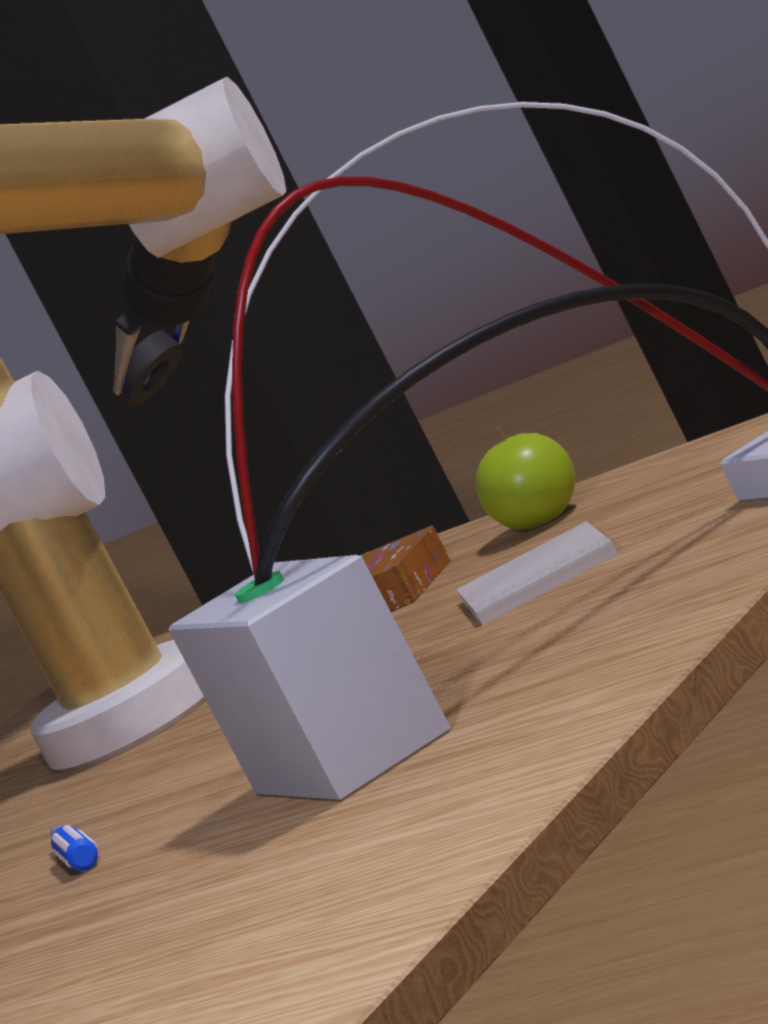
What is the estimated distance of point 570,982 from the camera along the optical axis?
3.474 m

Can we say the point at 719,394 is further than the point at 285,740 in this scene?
Yes

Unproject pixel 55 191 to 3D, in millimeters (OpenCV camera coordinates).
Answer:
(-229, -223, 2339)

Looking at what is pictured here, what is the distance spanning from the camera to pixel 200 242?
2556mm

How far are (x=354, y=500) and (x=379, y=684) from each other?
10.245 ft

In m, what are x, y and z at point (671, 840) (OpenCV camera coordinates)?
(0.322, 0.368, 3.759)

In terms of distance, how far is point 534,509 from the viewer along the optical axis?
223.4 centimetres

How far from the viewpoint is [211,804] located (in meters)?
1.963

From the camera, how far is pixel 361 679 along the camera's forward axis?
1.825 m

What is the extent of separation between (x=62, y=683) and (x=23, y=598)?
64 mm

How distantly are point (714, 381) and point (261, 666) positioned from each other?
2.657m

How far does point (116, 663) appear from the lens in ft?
7.370

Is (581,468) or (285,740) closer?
(285,740)

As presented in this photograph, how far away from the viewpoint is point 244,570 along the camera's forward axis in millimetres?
5014

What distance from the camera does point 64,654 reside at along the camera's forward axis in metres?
2.245

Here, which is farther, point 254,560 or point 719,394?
point 719,394

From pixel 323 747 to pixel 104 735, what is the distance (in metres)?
0.439

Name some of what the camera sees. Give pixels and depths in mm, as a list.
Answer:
- tile (536,572): 2081 mm
